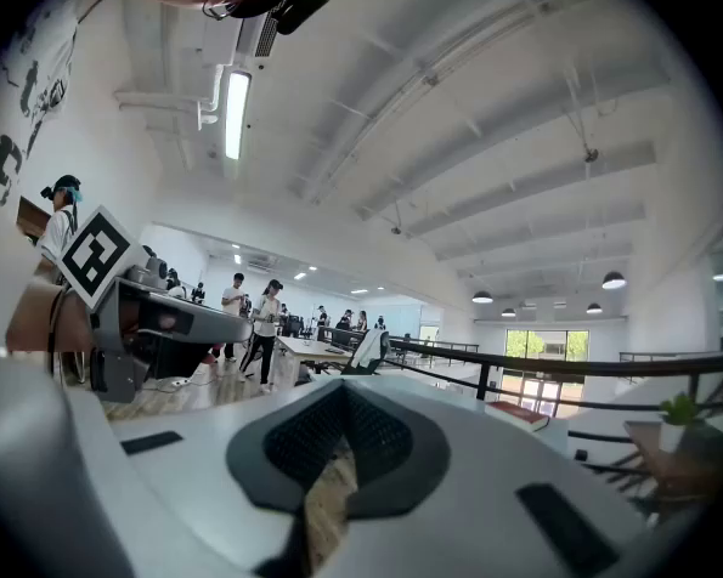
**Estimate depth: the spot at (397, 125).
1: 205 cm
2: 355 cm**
1

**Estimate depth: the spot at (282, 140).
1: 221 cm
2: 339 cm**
1

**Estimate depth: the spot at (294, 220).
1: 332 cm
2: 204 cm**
1

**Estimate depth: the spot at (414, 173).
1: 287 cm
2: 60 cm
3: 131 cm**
1

